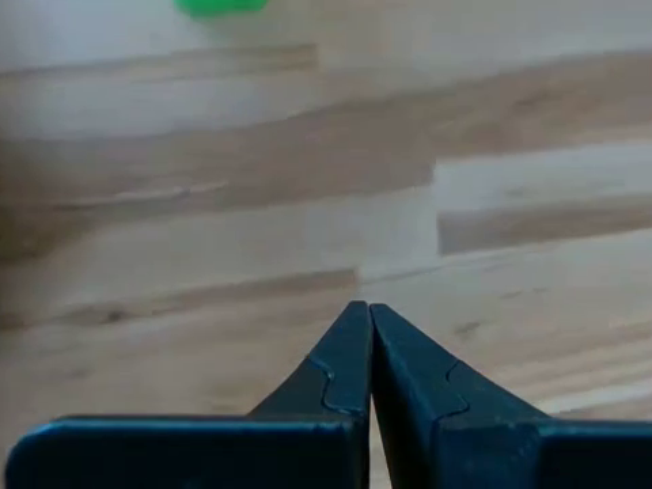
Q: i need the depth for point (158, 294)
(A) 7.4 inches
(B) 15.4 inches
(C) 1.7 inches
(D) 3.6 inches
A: (A) 7.4 inches
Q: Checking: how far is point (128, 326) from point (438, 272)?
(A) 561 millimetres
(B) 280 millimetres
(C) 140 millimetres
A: (C) 140 millimetres
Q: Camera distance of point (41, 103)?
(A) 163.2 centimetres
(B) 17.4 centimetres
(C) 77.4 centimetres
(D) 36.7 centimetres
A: (B) 17.4 centimetres
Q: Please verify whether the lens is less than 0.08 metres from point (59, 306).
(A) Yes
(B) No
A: (B) No
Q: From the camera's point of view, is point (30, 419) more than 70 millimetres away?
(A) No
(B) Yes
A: (B) Yes
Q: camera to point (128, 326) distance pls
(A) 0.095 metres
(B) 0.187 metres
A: (B) 0.187 metres
